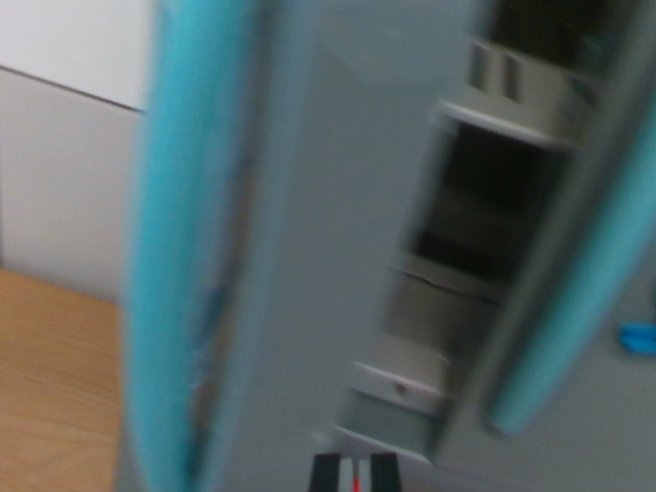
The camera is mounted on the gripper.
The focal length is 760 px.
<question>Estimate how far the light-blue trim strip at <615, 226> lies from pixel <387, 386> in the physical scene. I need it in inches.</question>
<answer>That's roughly 7.5 in.</answer>
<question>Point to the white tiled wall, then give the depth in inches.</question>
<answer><42, 101>, 23.7 in</answer>
